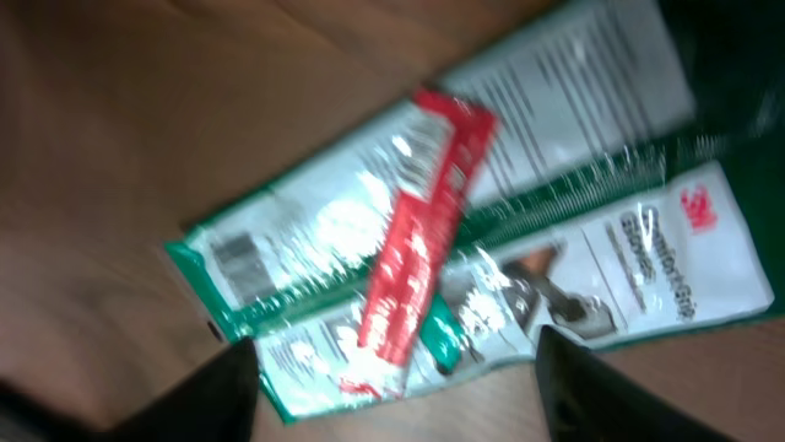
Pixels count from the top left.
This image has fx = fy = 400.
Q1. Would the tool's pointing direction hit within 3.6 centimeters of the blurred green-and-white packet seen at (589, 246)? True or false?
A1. False.

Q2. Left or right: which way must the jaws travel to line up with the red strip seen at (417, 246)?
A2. Right.

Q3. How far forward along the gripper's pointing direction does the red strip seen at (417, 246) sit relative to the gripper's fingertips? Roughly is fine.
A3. About 9 centimeters.

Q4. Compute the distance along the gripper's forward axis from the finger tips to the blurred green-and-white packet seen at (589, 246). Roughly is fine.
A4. About 7 centimeters.

